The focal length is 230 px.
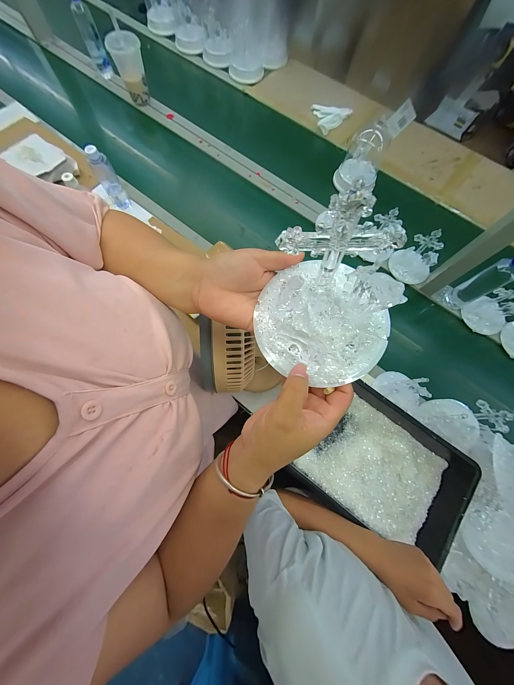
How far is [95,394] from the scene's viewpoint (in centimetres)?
18.1

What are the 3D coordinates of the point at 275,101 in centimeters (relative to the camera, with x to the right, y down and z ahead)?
(8.8, -114.0, 110.1)

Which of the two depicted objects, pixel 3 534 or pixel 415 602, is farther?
pixel 415 602

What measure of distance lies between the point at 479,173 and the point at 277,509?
1.372 metres

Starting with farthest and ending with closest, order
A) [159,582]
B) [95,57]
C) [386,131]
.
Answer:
1. [95,57]
2. [386,131]
3. [159,582]

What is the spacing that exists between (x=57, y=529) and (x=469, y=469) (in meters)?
0.763

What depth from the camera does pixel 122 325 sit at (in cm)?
21.1

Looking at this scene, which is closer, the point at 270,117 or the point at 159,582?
the point at 159,582

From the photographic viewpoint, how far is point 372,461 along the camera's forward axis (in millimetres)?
591

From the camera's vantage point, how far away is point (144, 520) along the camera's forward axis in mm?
199

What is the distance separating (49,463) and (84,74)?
1.756 m

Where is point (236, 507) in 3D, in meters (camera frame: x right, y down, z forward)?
(-0.019, 0.154, 0.218)

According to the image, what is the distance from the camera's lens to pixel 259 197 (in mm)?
908

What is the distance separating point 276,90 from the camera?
107.3 centimetres

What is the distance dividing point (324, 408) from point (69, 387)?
0.669ft

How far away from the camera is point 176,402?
248 millimetres

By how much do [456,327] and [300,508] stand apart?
0.755 meters

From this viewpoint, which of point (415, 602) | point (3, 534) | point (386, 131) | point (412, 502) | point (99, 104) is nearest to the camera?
point (3, 534)

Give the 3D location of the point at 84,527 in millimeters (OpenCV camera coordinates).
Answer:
(-123, 132, 166)

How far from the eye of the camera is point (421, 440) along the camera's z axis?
2.021 ft

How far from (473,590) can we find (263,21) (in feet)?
5.701

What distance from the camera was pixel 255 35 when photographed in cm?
85.6

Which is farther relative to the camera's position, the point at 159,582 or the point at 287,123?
the point at 287,123
